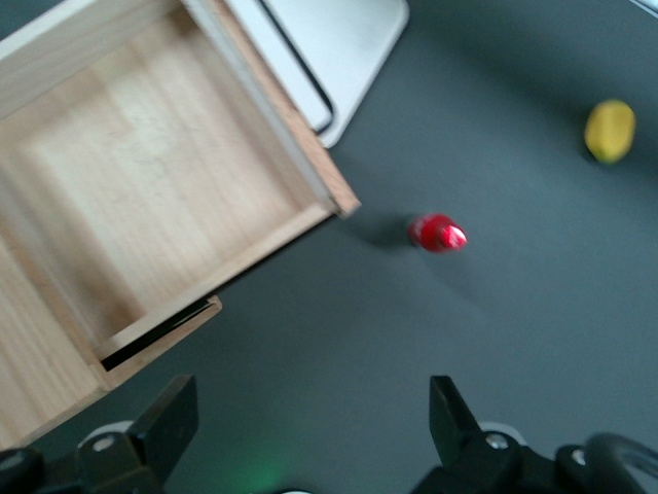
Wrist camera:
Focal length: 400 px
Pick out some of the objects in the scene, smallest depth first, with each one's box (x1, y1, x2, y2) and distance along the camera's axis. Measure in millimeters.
- wooden drawer box: [0, 0, 358, 448], 424 mm
- red bottle: [407, 214, 468, 253], 480 mm
- yellow lemon: [584, 100, 635, 165], 579 mm

